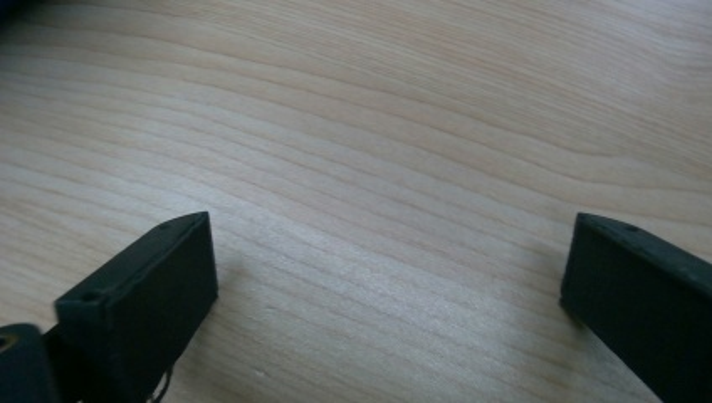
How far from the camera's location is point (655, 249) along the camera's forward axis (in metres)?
0.07

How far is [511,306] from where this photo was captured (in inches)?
3.82

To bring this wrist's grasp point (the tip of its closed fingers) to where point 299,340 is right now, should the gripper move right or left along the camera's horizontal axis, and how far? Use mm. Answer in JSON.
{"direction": "left", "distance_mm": 23}

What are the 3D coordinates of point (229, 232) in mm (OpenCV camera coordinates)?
(-37, 9, 106)

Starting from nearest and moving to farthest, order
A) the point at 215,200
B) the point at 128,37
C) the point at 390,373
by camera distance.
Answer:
1. the point at 390,373
2. the point at 215,200
3. the point at 128,37

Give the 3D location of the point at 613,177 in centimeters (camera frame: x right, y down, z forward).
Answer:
(8.0, -0.7, 11.1)

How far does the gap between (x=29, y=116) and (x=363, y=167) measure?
114 mm

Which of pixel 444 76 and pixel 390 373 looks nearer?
pixel 390 373

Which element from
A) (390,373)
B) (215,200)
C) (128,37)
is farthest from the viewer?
(128,37)

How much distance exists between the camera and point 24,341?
0.04 m

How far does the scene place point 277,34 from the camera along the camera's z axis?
137 millimetres

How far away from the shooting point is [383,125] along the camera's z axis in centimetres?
12.0

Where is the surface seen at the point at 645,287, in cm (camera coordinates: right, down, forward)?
(5.1, 1.5, 6.4)

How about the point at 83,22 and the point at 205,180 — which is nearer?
the point at 205,180

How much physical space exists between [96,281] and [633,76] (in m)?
0.17

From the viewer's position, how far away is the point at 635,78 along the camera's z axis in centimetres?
12.7

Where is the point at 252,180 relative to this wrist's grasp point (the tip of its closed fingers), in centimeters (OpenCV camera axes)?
(-4.1, -1.3, 0.1)

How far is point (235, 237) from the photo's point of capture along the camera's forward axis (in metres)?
0.11

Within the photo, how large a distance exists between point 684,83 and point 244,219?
155 mm

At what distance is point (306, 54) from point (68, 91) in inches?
3.32

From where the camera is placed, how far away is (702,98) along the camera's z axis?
0.12 m

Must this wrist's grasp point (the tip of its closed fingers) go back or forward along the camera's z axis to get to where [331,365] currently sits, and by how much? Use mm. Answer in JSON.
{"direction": "back", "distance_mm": 21}

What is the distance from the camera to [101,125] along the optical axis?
12.1 centimetres

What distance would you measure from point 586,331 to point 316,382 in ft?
0.23

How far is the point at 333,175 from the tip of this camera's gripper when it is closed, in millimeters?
21

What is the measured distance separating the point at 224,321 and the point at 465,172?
8.2 centimetres

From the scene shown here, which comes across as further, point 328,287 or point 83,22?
point 83,22
